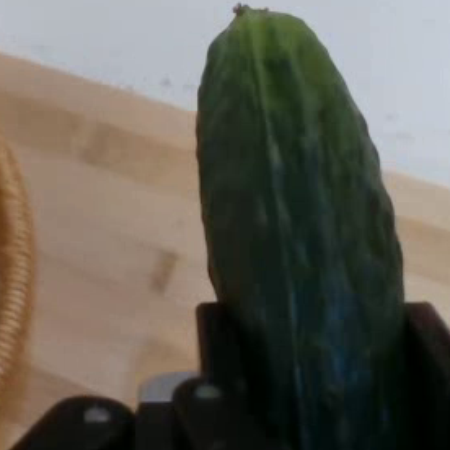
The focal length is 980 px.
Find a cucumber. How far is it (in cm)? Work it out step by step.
Location: (295, 206)
Opposite edges: (209, 271), (400, 249)
Apparent span = √((400 − 209)² + (271 − 249)²) = 192 px
Actual span ≈ 3.3 cm
Depth = focal length × actual span / apparent span = 980 × 3.3 / 192 = 16.8 cm
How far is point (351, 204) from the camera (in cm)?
16.1
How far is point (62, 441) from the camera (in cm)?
12.7
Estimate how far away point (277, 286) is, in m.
0.16
